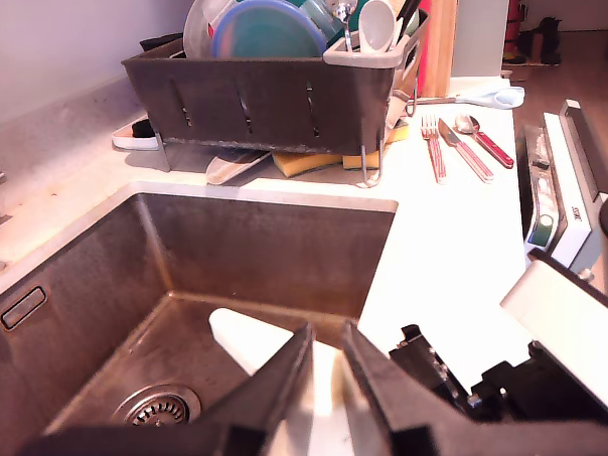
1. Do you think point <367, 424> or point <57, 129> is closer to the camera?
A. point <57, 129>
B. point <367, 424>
B.
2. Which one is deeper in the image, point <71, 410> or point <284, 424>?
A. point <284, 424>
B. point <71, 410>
B.
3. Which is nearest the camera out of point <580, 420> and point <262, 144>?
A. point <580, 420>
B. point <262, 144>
A.
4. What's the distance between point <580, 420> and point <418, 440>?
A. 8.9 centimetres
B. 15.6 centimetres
B.
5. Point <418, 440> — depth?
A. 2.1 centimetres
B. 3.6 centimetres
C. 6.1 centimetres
C.
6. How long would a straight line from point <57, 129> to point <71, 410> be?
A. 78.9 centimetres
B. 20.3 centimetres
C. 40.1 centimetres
C.
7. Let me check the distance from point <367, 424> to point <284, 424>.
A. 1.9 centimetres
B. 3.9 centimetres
A.
